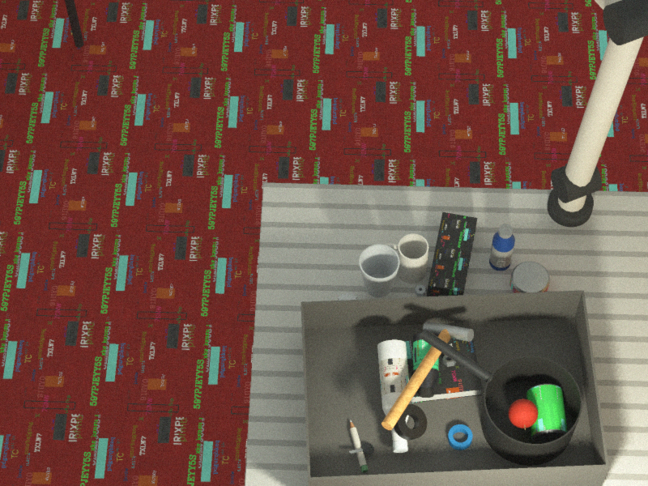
depth from camera for the bottle near column 393, row 381
[m] A rough figure will do.
3.3 m
Planning a pinch grasp: is the box near column 452, row 255 narrower than the 0.2 m finger gap? True or false?
true
Judging from the image, how far is the mug near column 411, row 257 from the box near column 452, row 255 in m? A rough figure will do.
0.1 m
At what distance from the camera does the box near column 452, row 255 appear in m? A rough figure will do.
3.5 m
